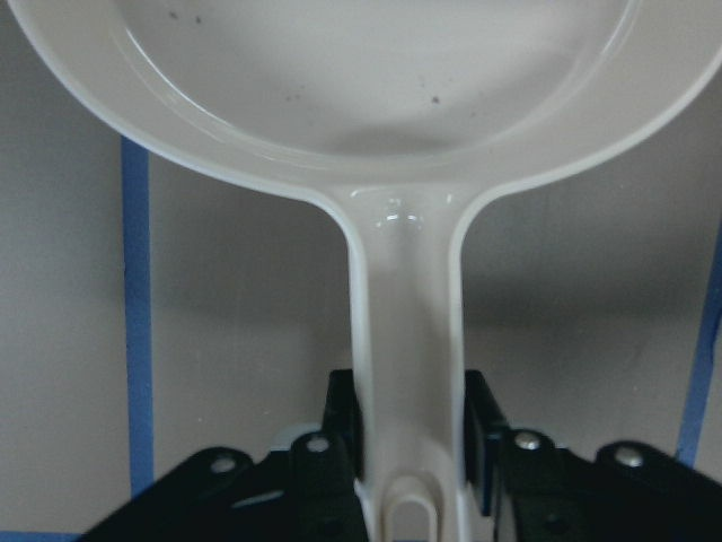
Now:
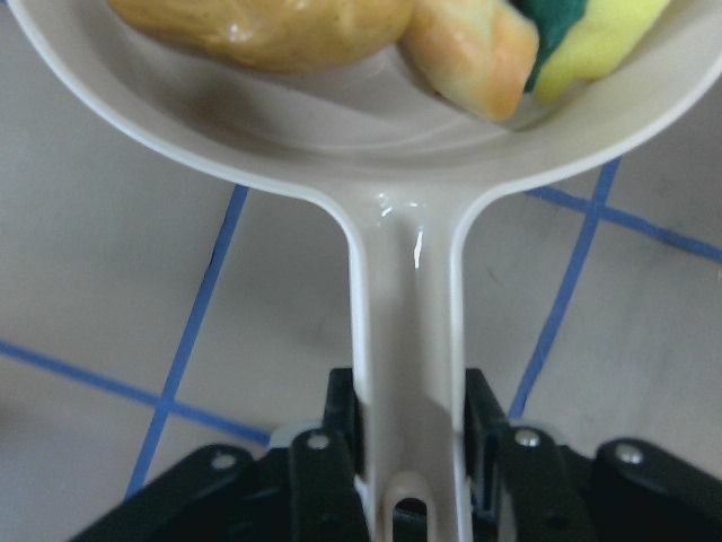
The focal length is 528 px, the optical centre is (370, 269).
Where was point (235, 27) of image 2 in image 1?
out of view
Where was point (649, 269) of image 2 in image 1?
out of view
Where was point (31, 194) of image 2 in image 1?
out of view
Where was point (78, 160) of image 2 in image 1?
out of view
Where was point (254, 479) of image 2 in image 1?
on the gripper
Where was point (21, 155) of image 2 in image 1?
out of view
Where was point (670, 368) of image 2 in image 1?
out of view
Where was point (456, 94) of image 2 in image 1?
out of view
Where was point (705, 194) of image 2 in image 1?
out of view
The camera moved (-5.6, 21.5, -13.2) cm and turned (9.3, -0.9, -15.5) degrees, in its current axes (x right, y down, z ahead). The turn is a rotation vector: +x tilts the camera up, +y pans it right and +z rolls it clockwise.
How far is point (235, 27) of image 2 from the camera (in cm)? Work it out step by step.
In image 1: out of view, so can't triangulate
Depth by eye ≈ 16.9 cm
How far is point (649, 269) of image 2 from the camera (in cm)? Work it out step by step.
In image 1: out of view, so can't triangulate
Depth by eye ≈ 35.3 cm
